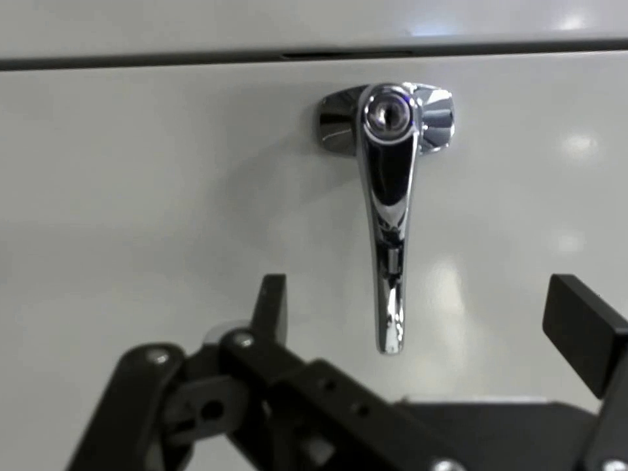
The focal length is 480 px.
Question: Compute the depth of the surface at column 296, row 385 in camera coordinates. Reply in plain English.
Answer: 90 mm from the camera.

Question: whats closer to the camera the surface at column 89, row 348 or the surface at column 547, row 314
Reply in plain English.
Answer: The surface at column 547, row 314, I think.

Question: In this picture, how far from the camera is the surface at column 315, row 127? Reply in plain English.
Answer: About 213 mm from the camera.

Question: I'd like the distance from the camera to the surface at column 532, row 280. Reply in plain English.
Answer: 222 mm from the camera.

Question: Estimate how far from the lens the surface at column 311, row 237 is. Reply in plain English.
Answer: Maybe 225 mm.

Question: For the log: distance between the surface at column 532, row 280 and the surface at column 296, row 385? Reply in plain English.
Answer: About 168 mm apart.

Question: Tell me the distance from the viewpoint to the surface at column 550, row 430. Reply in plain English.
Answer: Somewhere near 87 mm.

